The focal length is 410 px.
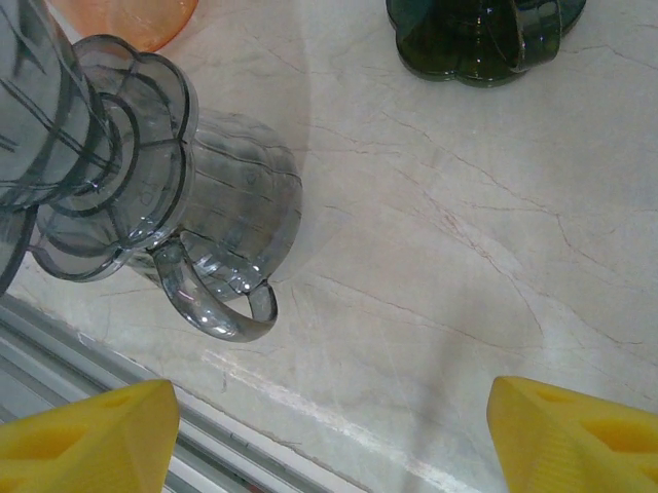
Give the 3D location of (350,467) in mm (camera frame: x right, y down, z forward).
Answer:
(13, 112, 204)

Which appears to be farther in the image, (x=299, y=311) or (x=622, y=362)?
(x=299, y=311)

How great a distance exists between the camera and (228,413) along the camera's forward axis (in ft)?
0.753

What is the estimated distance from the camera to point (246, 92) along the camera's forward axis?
0.842ft

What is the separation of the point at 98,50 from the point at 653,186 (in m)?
0.243

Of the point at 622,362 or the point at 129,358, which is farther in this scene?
the point at 129,358

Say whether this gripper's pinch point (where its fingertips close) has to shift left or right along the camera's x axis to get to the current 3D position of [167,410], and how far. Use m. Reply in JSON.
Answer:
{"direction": "left", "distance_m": 0.036}

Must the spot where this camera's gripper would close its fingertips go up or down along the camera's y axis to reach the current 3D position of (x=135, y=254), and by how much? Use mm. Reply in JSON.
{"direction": "up", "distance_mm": 33}

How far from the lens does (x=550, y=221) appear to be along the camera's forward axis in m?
0.192

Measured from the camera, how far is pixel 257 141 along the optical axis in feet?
0.663

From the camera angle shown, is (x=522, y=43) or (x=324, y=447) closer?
(x=522, y=43)

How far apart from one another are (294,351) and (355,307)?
4.2 centimetres

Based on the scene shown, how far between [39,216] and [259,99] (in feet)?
0.478

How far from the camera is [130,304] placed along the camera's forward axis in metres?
0.262

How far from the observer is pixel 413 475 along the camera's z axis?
0.638ft

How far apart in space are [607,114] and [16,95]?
0.230 meters

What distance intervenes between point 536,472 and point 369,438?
0.142 meters

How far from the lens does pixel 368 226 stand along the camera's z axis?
21.9 centimetres

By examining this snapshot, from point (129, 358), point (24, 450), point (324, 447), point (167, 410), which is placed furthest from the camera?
point (129, 358)

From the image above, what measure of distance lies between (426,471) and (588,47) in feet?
0.728

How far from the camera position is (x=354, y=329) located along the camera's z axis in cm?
21.4

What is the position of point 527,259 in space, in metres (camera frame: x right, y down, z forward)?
(0.098, 0.005, 0.192)

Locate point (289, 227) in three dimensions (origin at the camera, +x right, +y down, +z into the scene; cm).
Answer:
(-1.8, -1.1, 21.0)

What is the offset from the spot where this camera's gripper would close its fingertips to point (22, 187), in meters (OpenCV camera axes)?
(-0.084, -0.052, 0.017)

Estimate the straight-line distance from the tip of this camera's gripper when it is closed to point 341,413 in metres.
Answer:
0.128

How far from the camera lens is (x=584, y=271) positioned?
0.604 feet

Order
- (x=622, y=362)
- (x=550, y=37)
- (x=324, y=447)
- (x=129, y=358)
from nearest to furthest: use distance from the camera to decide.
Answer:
(x=550, y=37) → (x=622, y=362) → (x=324, y=447) → (x=129, y=358)
